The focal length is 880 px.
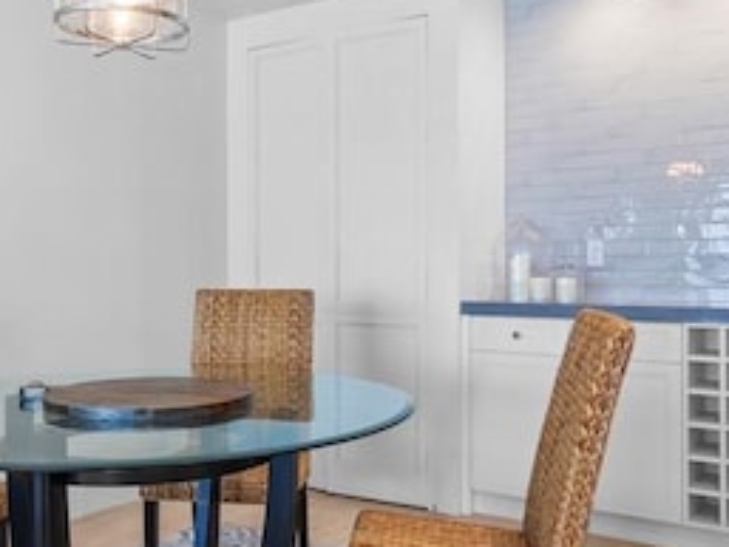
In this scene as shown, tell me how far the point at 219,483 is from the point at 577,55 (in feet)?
8.67

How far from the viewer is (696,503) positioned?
3.32 metres

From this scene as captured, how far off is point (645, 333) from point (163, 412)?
212 cm

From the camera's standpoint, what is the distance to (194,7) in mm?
4229

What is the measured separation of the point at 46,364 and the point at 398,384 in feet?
5.02

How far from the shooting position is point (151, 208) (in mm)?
4062

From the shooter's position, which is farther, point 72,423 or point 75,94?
point 75,94

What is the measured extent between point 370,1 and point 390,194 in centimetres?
91

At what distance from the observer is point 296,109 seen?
14.0ft

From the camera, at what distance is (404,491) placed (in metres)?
4.00

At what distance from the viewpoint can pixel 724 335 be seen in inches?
128

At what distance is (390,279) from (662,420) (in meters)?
1.30

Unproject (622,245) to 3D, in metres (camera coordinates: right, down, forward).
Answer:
(1.11, -0.13, 3.88)

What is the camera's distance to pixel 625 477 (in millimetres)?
3448

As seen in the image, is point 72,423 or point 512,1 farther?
point 512,1

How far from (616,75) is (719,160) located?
58cm

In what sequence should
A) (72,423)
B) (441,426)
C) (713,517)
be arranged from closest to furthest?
(72,423) → (713,517) → (441,426)

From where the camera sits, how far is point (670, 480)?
3.36 m

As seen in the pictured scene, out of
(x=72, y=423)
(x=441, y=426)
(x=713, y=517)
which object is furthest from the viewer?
(x=441, y=426)

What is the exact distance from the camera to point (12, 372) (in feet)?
11.3

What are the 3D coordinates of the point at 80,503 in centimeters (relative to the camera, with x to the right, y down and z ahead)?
(-124, 100, 378)

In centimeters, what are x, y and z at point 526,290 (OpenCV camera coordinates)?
(71, 7, 392)
